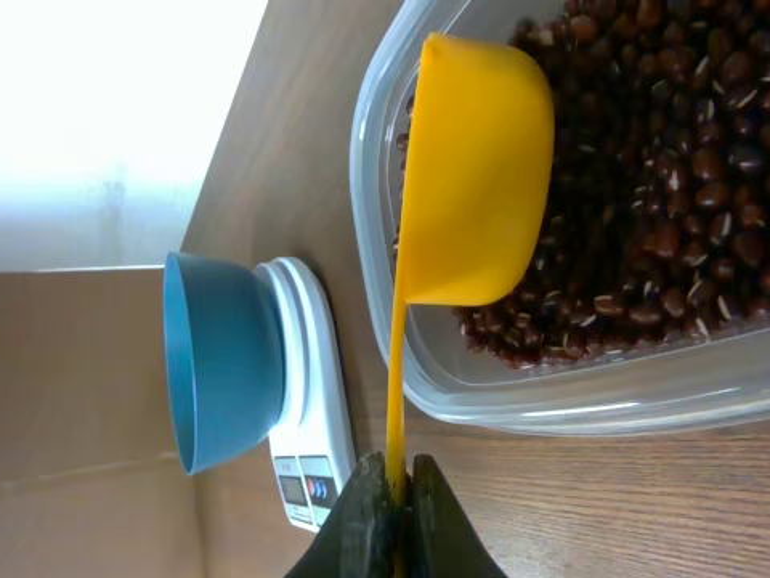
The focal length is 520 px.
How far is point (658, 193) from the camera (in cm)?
12.5
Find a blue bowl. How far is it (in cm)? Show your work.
Position in the image: (223, 334)
Edges: (216, 261), (233, 457)
Apparent size = √((233 − 216)² + (457 − 261)²) = 197 px
True size ≈ 13.9 cm
Distance from the camera = focal length × true size ÷ apparent size = 520 × 13.9 ÷ 197 = 36.7 cm
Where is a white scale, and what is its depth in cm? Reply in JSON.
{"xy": [308, 439], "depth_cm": 38.4}
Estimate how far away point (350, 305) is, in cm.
36.5
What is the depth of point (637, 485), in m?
0.174
